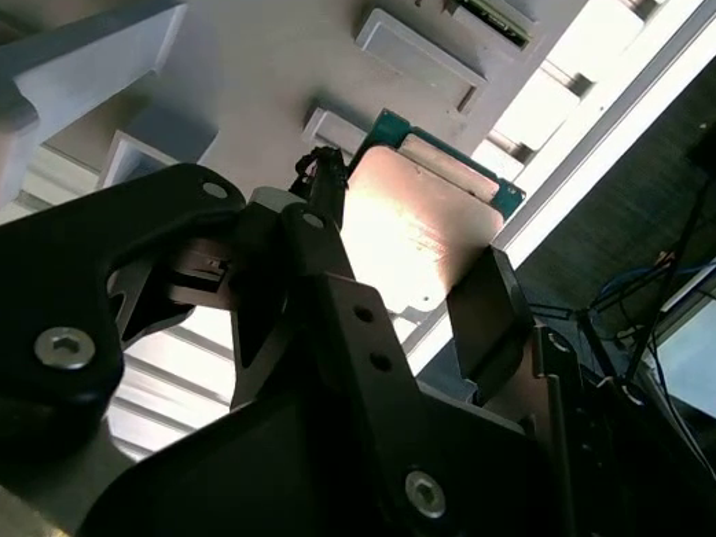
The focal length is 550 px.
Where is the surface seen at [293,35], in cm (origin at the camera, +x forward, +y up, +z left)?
(23.2, 10.0, 2.8)

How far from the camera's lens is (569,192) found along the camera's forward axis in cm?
27.5

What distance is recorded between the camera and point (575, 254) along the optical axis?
1.271 m

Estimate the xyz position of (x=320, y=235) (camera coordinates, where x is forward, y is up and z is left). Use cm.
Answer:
(11.0, 0.7, 0.7)

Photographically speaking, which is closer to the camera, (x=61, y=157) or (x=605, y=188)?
(x=61, y=157)

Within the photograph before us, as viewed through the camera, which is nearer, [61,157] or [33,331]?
[33,331]

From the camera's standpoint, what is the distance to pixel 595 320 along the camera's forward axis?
4.171 ft

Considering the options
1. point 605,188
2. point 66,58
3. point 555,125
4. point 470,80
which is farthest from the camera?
point 605,188

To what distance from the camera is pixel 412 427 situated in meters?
0.073

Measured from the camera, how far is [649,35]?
233 mm

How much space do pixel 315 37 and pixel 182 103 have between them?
2.71 inches

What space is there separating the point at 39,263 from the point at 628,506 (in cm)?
9.2

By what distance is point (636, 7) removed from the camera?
0.748 ft

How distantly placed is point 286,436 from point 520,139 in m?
0.224

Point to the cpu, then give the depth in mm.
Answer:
(414, 230), 147 mm

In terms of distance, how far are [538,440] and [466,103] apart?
17.6cm

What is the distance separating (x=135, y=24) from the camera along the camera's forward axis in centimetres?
18.8

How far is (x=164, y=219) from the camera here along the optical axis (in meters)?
0.095
